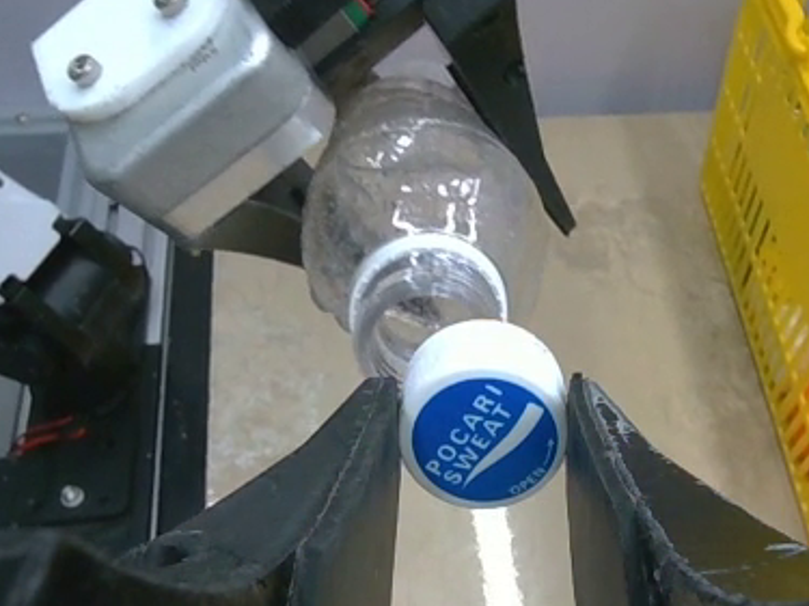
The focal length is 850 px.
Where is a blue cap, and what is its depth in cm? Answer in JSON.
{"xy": [486, 441], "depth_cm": 13.6}
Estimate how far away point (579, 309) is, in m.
0.67
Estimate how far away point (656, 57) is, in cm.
80.9
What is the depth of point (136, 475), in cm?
55.5
